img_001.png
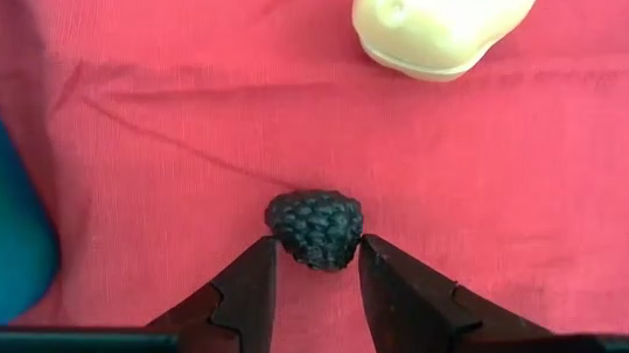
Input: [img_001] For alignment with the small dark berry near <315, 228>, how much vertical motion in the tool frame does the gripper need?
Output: Up: 0.4 inches.
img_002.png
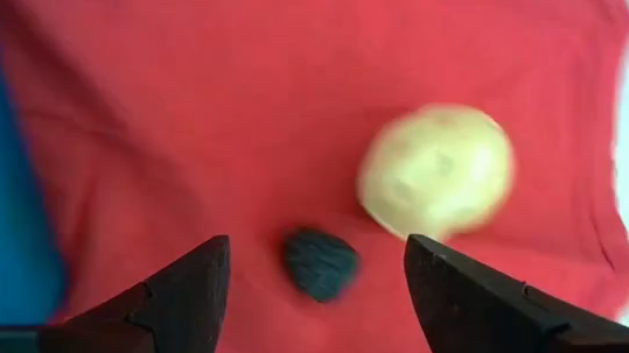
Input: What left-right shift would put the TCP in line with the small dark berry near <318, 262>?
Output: Right: 0.3 inches.
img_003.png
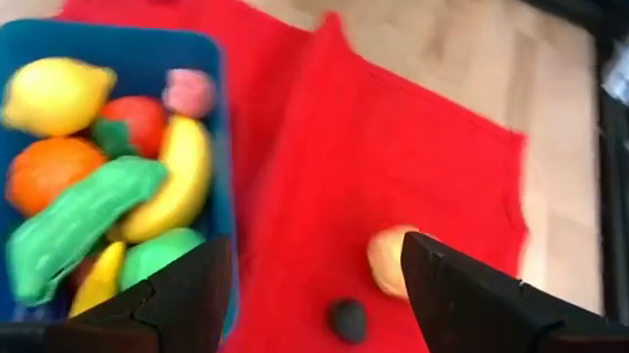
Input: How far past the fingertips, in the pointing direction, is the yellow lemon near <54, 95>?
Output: 4.4 inches.
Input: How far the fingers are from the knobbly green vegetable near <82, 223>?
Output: 4.9 inches.
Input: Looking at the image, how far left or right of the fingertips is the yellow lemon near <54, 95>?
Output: Left: 5.1 inches.
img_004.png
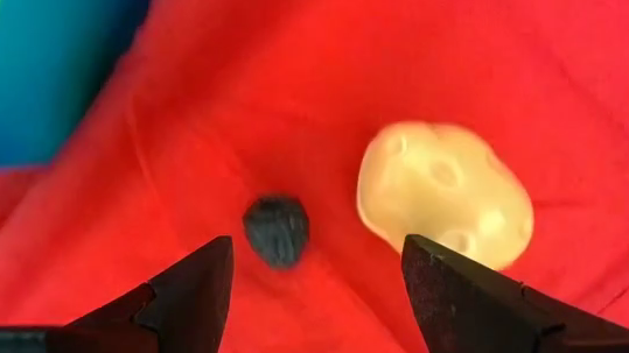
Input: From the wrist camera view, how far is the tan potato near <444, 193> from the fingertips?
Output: 1.8 inches.
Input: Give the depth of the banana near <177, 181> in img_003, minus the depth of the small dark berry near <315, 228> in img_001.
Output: 4.6 inches.
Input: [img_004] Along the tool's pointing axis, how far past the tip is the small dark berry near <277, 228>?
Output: 1.1 inches.
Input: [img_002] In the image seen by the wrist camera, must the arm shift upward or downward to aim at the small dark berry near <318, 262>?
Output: Down.
